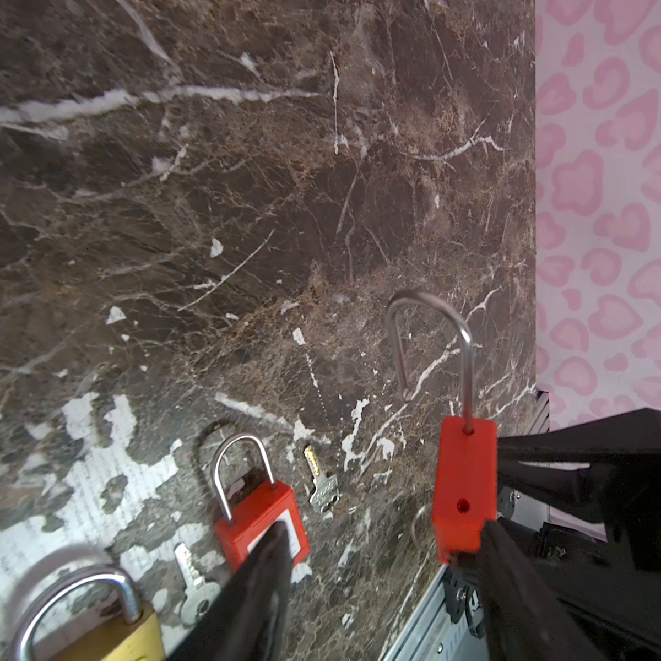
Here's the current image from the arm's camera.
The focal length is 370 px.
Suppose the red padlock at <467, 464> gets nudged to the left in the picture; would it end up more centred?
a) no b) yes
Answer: b)
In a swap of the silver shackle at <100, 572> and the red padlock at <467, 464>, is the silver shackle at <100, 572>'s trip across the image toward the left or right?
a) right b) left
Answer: a)
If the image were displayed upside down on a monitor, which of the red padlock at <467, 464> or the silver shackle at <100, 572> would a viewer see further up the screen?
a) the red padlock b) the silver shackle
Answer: b)
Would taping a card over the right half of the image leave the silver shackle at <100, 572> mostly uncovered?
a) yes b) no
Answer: a)
